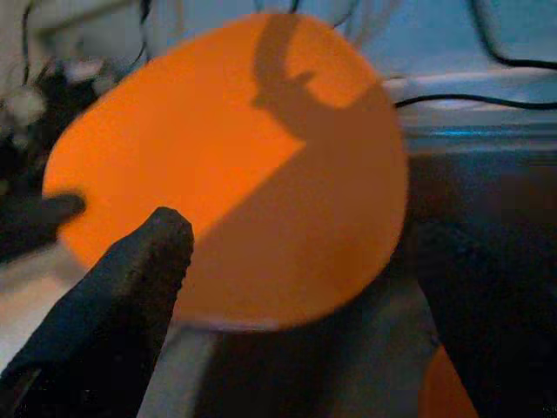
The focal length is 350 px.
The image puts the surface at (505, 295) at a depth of 6.5cm.
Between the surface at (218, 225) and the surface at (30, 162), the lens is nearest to the surface at (218, 225).
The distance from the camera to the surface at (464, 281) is 7.4cm.
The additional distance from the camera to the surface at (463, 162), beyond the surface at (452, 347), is 22.8cm.
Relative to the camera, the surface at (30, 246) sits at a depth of 21.5cm.
